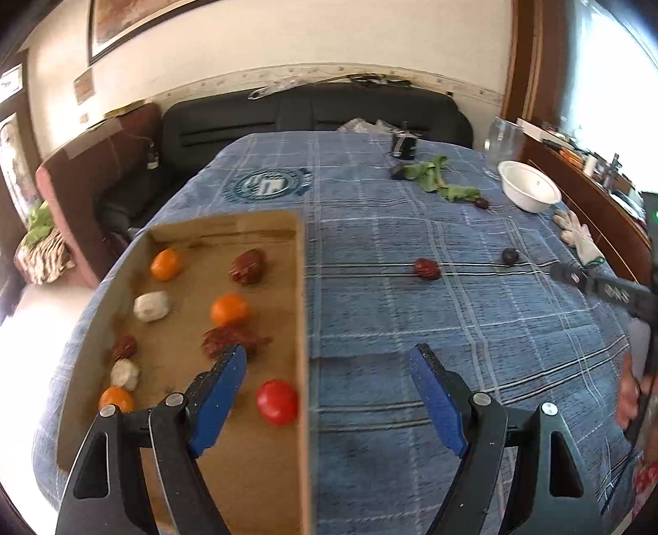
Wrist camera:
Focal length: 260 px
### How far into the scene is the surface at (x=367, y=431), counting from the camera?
0.155 meters.

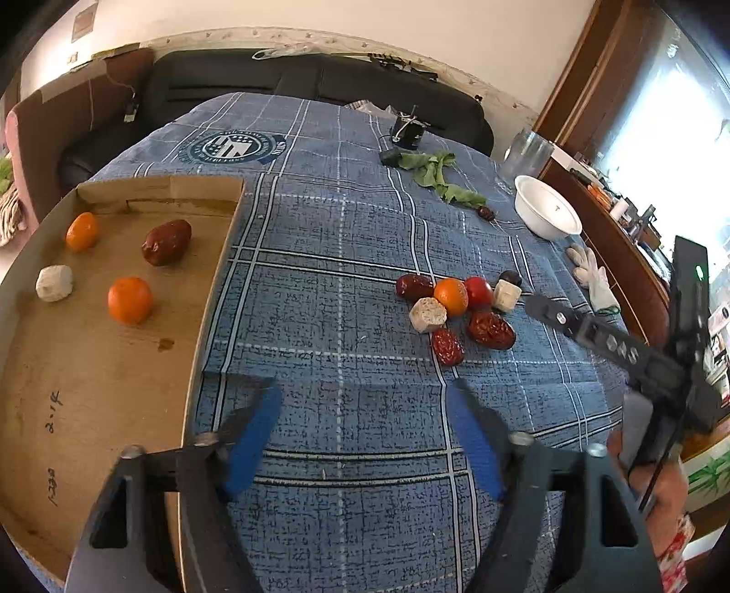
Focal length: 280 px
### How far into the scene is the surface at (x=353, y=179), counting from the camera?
0.326 meters.

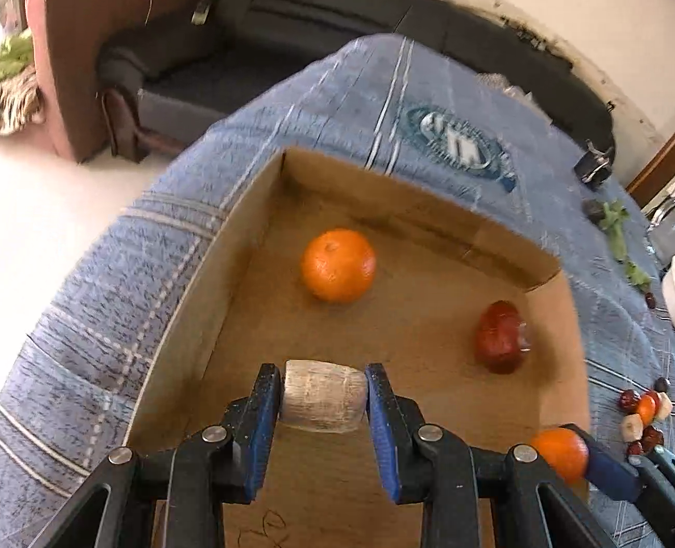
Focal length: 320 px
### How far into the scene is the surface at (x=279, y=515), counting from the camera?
0.099 meters.

